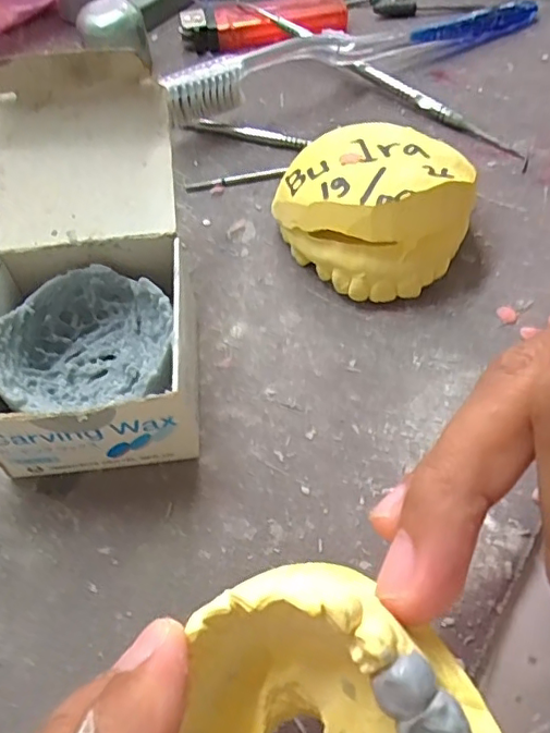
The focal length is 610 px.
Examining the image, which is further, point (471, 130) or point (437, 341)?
point (471, 130)

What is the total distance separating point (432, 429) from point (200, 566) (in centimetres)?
7.3

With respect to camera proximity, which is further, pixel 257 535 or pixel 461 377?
pixel 461 377

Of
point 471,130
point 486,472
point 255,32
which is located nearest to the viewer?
point 486,472

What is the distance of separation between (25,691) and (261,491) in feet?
0.237

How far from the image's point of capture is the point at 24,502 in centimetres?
16.5

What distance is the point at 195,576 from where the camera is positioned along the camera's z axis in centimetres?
15.3

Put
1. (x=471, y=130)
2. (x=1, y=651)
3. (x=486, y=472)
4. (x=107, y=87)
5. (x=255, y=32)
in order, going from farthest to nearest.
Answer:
(x=255, y=32) → (x=471, y=130) → (x=107, y=87) → (x=1, y=651) → (x=486, y=472)

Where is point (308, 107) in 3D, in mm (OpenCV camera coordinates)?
(14, -112, 260)

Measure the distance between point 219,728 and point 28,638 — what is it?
6.2 centimetres

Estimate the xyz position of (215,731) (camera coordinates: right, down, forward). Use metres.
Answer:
(-0.011, 0.064, 0.109)

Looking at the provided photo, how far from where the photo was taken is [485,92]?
0.259 metres

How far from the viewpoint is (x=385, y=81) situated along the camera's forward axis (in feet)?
0.842

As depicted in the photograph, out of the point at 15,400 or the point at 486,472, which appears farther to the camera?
the point at 15,400

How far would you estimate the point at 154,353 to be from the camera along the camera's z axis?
168 mm

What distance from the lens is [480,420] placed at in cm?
11.2

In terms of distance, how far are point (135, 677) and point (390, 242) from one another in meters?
0.135

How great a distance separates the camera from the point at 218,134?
25.0 centimetres

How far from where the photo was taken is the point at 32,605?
15.0 centimetres

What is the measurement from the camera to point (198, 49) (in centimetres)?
28.7

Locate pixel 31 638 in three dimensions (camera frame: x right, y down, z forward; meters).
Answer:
(-0.059, 0.066, 0.146)

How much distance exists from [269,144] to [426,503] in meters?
0.181
